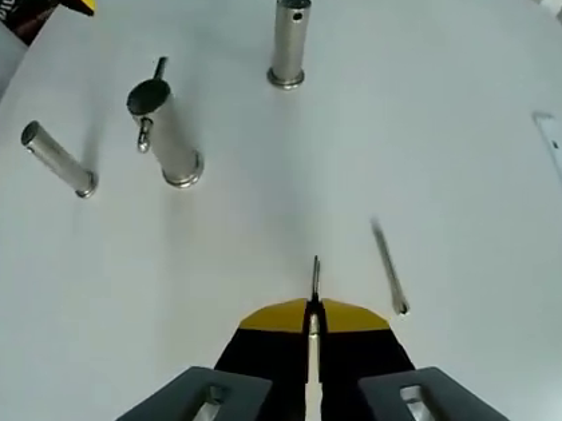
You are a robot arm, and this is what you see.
nearer the camera, the point at (x=404, y=19) or the cotter pin at pixel (x=313, y=281):
the cotter pin at pixel (x=313, y=281)
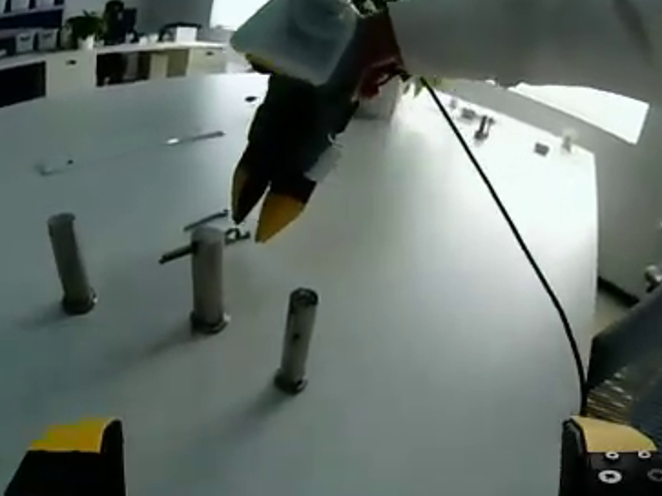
nearer the camera, the point at (x=451, y=24) or the point at (x=531, y=201):
the point at (x=451, y=24)
